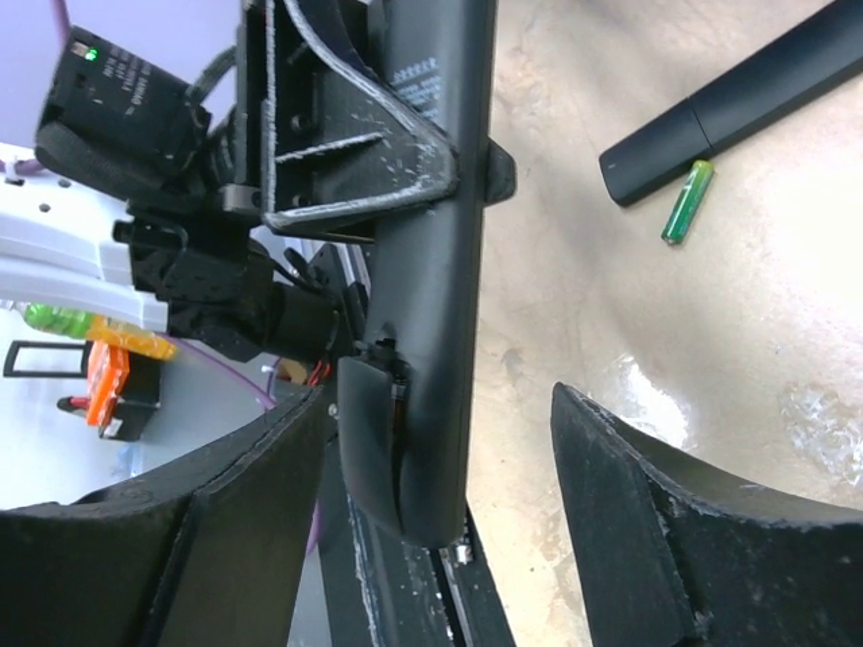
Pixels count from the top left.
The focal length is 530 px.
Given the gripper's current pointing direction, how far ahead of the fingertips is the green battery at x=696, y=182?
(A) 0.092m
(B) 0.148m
(B) 0.148m
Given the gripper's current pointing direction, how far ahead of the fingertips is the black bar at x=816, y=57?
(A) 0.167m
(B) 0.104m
(A) 0.167m
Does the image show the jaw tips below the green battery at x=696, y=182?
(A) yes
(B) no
(A) yes
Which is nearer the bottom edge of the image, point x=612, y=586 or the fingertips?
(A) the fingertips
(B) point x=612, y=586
(B) point x=612, y=586
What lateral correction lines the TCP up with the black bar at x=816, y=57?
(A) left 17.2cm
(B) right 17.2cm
(B) right 17.2cm
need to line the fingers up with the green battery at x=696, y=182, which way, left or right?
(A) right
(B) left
(A) right
